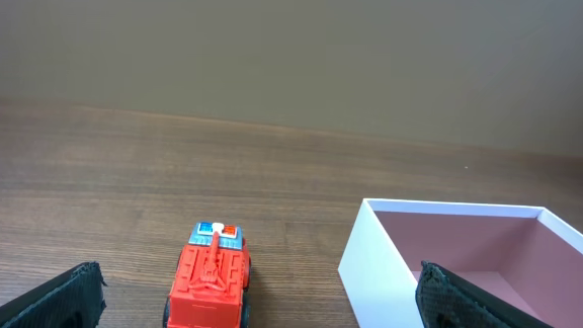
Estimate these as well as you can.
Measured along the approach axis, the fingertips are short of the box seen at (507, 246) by 188mm.
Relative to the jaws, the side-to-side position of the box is 249mm right.
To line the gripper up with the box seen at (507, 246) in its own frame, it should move 249mm right and 149mm down.
